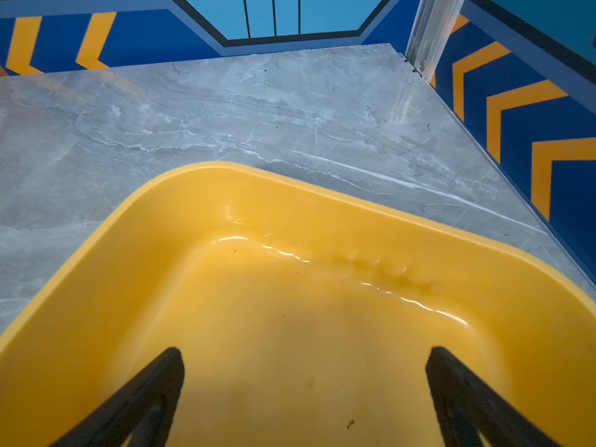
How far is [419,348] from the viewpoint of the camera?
0.156 meters

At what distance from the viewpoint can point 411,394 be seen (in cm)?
14.5

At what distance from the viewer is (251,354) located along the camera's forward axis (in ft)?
0.515

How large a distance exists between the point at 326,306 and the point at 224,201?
3.82 inches

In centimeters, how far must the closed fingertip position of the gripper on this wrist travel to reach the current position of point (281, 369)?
6.7

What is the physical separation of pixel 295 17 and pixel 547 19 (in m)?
0.285

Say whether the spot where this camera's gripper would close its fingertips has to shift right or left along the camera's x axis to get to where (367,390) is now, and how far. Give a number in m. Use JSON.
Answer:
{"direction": "right", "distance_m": 0.038}

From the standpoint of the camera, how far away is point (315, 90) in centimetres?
31.3

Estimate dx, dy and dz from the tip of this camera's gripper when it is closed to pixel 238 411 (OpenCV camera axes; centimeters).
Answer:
(-3.4, 4.9, 4.6)

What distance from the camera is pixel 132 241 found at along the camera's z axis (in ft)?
0.484

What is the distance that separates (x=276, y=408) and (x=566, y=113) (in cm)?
34.6

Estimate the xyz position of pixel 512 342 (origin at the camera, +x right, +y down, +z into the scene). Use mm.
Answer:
(124, 64, 143)

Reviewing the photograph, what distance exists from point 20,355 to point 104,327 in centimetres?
3.6

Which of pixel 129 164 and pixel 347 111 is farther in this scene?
pixel 347 111

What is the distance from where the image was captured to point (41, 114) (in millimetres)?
287

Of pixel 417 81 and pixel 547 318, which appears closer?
pixel 547 318

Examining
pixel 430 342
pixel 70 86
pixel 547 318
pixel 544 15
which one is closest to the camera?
pixel 547 318

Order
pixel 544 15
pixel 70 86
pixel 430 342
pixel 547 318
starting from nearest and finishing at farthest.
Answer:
1. pixel 547 318
2. pixel 430 342
3. pixel 544 15
4. pixel 70 86

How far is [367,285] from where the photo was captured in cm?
17.9

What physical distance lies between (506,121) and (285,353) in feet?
1.143

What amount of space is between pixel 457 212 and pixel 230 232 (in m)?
0.193

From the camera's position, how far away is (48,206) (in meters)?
0.221

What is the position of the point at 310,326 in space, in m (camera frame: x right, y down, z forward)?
(0.008, 0.062, 0.164)

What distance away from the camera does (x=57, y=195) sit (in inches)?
8.95

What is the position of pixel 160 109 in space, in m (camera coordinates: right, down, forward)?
(-0.158, -0.124, 0.292)

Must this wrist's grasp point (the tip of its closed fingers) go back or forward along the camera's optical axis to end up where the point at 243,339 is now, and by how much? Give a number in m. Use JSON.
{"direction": "forward", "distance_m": 0.066}

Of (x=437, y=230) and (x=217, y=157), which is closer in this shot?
(x=437, y=230)
